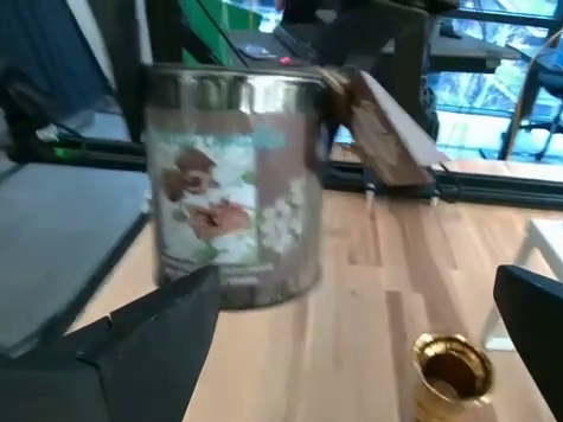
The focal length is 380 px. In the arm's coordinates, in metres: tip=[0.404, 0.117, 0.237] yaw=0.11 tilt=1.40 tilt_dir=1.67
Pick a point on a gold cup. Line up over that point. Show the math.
Gold cup: pixel (455, 360)
Where the gripper would land: below the image
Error right in the image ~ 0.046 m
Error up in the image ~ 0.021 m
Image right, in the arm's axes = (cos(yaw), sin(yaw)) = (cos(0.11), sin(0.11)) = (0.994, 0.110)
Image up, in the arm's axes = (-sin(yaw), cos(yaw)) = (-0.110, 0.994)
Move = error right * image right + error up * image up = 0.046 * (0.994, 0.110) + 0.021 * (-0.110, 0.994) = (0.043, 0.026) m
Target = tip + move = (0.404, 0.117) + (0.043, 0.026) = (0.447, 0.143) m
Distance to move = sqrt(0.043**2 + 0.026**2) = 0.050 m
Lined up before the move (within 0.02 m)? 0.050 >= 0.02, so no
